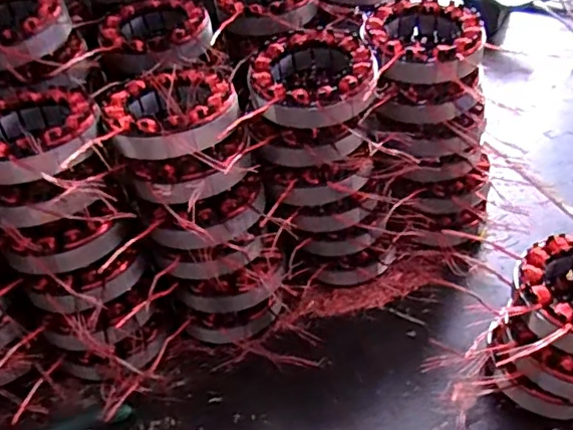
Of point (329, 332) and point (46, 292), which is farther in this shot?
point (329, 332)

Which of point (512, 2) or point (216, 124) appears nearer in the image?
point (216, 124)

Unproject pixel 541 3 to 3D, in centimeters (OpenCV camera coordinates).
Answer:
(32.8, -27.2, 75.5)

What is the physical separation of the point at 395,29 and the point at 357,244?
169 mm

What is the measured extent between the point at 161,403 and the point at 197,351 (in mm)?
48

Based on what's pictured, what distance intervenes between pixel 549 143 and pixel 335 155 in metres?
0.338

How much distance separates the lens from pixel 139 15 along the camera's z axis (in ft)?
1.672

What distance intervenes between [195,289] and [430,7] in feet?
0.909

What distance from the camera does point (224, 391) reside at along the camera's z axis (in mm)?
438

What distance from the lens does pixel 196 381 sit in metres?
0.446

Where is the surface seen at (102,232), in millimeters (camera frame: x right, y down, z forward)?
(-122, 12, 407)

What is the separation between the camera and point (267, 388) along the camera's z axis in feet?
1.433

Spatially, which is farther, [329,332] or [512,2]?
[512,2]

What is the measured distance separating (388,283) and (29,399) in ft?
0.930

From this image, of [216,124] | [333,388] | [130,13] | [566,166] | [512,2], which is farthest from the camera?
[512,2]

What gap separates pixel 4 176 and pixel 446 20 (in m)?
0.323

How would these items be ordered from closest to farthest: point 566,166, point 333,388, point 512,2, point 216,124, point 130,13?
point 216,124
point 333,388
point 130,13
point 566,166
point 512,2

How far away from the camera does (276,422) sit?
1.366 ft

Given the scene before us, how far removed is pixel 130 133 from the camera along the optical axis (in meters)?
0.373

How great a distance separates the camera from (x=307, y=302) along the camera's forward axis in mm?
494

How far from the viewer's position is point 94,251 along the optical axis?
1.334 feet

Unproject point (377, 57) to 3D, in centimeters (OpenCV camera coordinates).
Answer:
(6.4, -10.9, 41.4)

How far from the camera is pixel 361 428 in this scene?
1.340 ft
